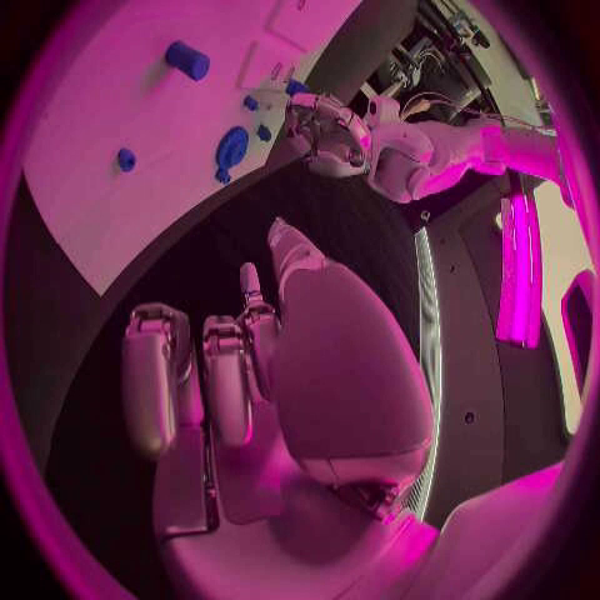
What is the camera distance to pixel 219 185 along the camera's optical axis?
261mm

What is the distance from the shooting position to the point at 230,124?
6.77 inches

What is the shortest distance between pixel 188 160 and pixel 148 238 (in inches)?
3.97

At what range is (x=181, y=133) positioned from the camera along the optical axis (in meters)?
0.118

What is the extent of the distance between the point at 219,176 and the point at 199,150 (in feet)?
0.227

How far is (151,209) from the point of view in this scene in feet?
0.496

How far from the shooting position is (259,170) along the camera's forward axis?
1.240 ft

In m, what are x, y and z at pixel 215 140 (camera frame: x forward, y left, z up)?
(0.173, 0.108, 0.172)

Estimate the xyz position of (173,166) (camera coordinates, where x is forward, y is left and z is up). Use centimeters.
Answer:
(14.1, 14.3, 12.4)

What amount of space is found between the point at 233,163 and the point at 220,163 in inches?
0.82

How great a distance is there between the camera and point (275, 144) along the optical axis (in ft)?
1.091

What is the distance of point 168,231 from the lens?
0.228 m

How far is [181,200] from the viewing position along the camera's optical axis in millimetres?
198

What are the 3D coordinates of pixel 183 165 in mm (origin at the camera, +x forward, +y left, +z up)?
(155, 139, 132)

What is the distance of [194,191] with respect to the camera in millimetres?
211

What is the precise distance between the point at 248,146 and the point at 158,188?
0.176 meters

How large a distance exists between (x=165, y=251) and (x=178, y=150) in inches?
6.65
